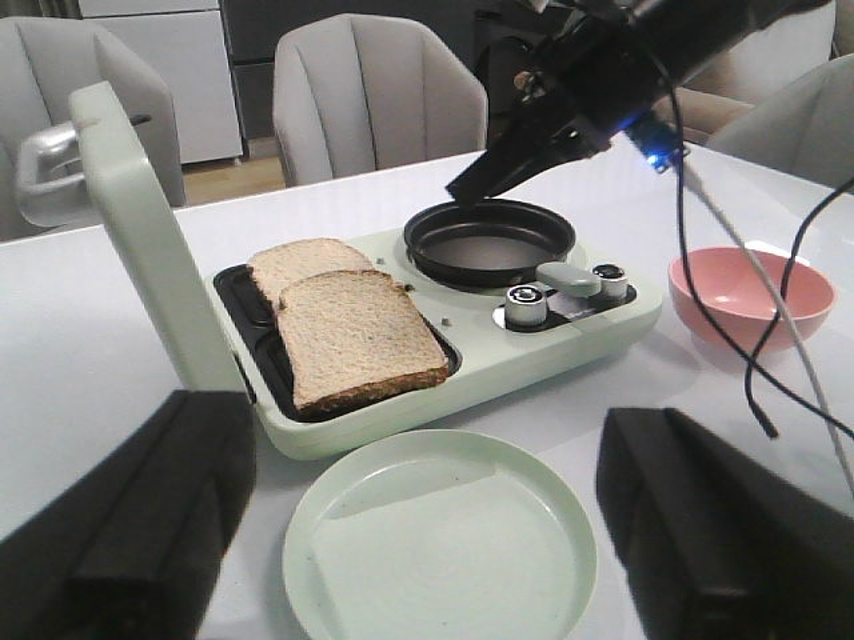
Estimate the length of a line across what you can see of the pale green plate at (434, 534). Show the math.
Real span ≈ 18.3 cm
Opposite edges: (286, 535), (591, 535)
Span in pixels = 591 − 286 = 305 px
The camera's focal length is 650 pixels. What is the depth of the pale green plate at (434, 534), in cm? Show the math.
Distance = focal length × real span ÷ span in pixels = 650 × 18.3 ÷ 305 = 39.0 cm
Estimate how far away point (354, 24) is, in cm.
145.4
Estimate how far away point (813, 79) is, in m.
1.025
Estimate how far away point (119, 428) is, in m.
0.510
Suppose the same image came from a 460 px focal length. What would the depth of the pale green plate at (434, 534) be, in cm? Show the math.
Distance = focal length × real span ÷ span in pixels = 460 × 18.3 ÷ 305 = 27.6 cm
